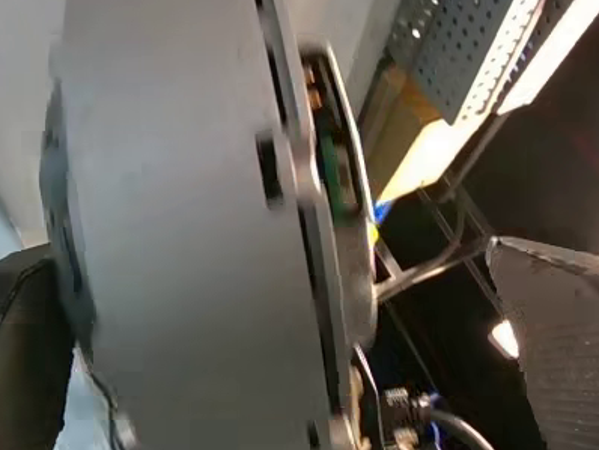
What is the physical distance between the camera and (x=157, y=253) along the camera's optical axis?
0.074 meters

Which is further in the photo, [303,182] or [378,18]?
[378,18]

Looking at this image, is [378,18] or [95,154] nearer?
[95,154]

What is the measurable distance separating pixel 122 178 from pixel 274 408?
39 millimetres

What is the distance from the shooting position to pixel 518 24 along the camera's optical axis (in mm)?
750

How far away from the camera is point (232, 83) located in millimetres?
77

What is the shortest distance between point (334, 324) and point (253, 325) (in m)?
0.011

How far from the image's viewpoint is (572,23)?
744mm

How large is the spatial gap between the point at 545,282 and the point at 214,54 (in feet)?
0.189

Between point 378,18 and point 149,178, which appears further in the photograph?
point 378,18

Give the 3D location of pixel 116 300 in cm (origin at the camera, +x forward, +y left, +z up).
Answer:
(7.6, 2.4, -1.0)

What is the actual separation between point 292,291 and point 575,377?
3.9 cm

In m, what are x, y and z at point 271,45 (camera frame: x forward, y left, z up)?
(0.081, 0.004, 0.025)

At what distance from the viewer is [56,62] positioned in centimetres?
8.0

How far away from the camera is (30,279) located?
2.78 inches

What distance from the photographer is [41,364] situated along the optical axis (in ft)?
0.236

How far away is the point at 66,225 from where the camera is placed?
75 millimetres

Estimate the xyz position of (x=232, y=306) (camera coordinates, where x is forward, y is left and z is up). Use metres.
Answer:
(0.077, 0.009, -0.010)

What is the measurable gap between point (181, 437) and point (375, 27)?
83.5 centimetres

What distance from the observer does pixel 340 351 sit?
0.083m

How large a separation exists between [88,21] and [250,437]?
66 millimetres
